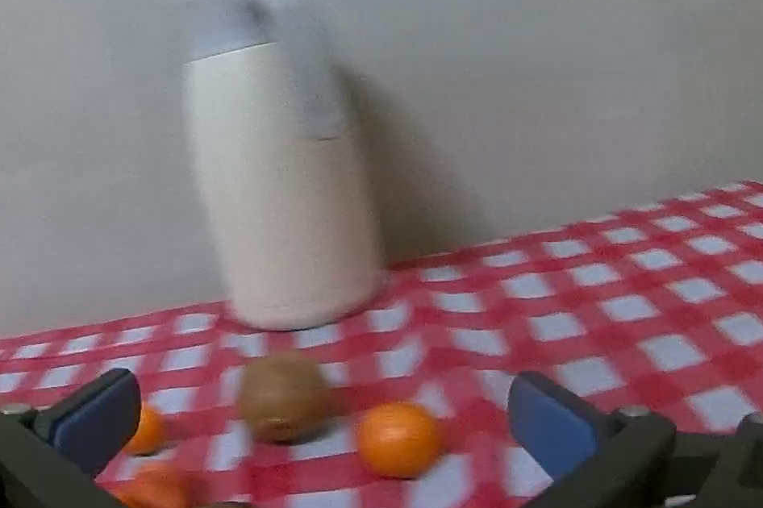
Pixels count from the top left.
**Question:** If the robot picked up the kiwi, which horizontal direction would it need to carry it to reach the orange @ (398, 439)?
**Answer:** right

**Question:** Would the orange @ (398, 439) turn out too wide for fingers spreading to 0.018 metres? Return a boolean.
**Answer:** True

